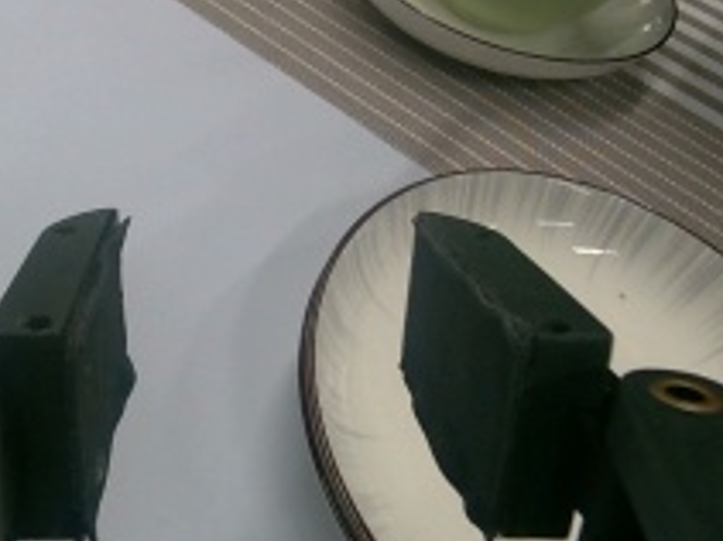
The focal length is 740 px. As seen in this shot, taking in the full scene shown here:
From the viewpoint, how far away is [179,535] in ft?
0.656

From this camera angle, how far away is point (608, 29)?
1.327 feet

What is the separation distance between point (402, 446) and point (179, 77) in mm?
184

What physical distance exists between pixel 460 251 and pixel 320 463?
104 millimetres

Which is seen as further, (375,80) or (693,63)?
(693,63)

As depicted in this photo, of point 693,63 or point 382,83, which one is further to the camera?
point 693,63

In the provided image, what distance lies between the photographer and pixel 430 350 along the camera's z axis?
103 mm

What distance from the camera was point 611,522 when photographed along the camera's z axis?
0.253 ft

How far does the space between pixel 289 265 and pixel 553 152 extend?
0.150 metres

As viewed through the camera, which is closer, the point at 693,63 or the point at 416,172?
the point at 416,172

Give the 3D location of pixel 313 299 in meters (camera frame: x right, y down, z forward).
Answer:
(-0.015, 0.009, 0.218)

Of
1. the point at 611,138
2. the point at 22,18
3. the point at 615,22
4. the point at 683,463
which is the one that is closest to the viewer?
the point at 683,463

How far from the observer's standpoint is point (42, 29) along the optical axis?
30.3cm

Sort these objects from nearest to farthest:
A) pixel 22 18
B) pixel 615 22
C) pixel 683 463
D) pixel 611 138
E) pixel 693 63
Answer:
pixel 683 463, pixel 22 18, pixel 611 138, pixel 615 22, pixel 693 63

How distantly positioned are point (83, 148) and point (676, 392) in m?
0.241

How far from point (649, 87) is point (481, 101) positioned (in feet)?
0.346

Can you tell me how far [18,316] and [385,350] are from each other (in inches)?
6.81

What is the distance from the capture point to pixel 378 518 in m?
0.201

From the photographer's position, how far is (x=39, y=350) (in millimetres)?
73

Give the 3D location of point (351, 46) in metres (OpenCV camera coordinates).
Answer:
(-0.007, -0.107, 0.361)

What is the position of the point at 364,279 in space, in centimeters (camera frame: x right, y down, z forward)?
(0.0, 0.3, 24.2)

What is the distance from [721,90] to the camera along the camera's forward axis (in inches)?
17.16

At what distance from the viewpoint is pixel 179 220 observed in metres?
0.266
